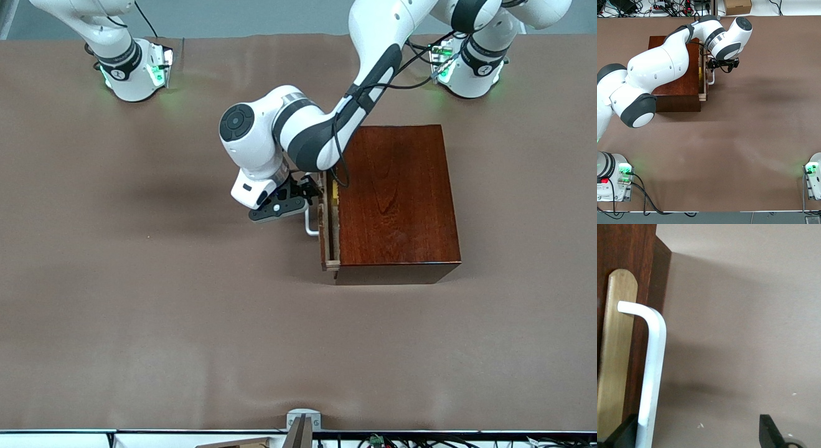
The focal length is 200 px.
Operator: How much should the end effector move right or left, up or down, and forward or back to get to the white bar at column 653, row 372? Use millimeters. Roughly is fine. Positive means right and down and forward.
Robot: [-29, -50, -29]
